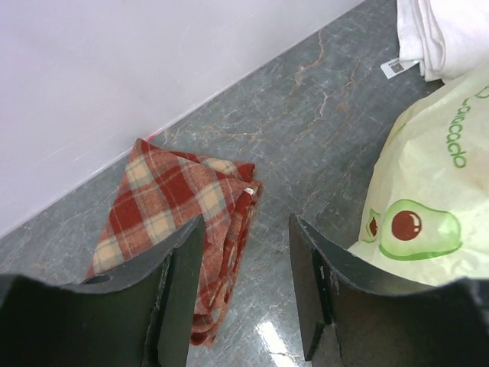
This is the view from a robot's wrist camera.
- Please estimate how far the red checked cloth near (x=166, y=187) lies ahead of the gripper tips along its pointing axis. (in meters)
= 0.195
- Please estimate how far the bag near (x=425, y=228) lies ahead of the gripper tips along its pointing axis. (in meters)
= 0.038
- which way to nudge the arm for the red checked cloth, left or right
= left
